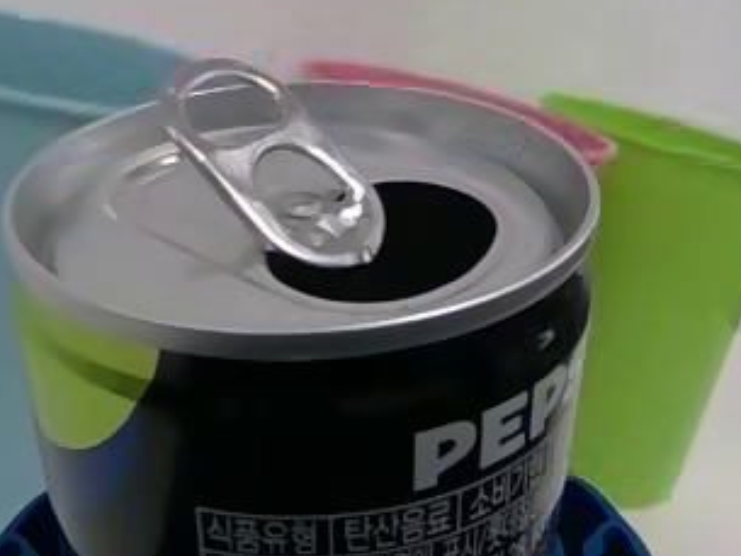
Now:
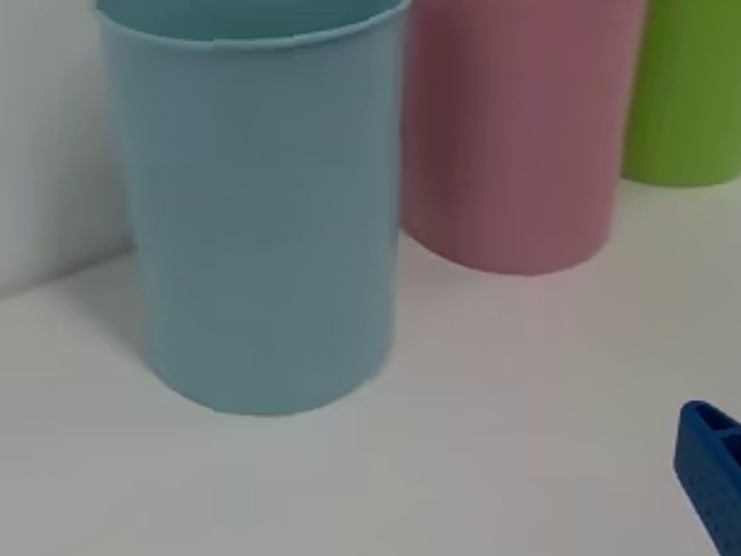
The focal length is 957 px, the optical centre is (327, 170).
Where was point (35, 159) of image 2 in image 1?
out of view
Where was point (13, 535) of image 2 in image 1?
out of view
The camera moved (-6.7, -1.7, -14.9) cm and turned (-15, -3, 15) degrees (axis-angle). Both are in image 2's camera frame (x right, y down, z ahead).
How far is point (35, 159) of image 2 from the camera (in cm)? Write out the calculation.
In image 1: out of view, so can't triangulate
Depth ≈ 61.5 cm
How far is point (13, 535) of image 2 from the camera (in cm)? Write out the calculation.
In image 1: out of view, so can't triangulate
Depth ≈ 46.8 cm
